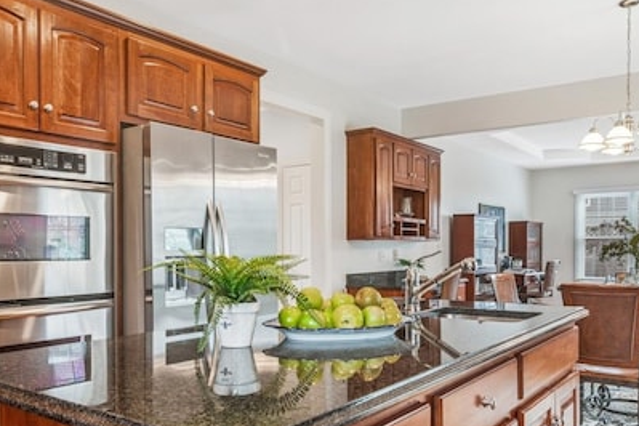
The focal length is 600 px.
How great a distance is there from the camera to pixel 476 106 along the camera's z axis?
18.6 feet

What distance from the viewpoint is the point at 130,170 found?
2963 mm

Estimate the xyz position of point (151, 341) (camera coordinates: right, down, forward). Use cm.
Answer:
(-46, 35, 165)

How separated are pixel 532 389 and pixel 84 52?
2435mm

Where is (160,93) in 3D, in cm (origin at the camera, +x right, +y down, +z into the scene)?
(-84, -63, 321)

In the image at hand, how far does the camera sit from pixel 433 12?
369cm

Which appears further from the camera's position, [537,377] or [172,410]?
[537,377]

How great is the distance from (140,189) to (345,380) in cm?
205

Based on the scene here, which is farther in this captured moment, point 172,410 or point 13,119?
point 13,119

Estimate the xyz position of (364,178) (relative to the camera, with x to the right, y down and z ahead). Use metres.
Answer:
(0.39, -0.30, 5.18)

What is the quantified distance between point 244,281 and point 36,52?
187cm

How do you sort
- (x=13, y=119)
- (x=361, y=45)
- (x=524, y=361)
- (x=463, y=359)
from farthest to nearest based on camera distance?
(x=361, y=45) → (x=13, y=119) → (x=524, y=361) → (x=463, y=359)

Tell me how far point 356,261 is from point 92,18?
3215 millimetres

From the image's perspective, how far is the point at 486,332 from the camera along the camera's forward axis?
174cm

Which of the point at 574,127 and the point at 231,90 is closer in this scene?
the point at 231,90

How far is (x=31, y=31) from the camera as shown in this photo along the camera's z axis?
2647 millimetres

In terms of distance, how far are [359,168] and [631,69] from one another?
7.76 ft

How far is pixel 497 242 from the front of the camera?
8.07 m

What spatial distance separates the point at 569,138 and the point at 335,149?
454cm

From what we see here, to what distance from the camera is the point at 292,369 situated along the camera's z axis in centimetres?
127

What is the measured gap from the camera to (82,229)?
2788 mm

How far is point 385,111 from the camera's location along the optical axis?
5.93 metres

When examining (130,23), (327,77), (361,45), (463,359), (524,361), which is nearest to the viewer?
(463,359)
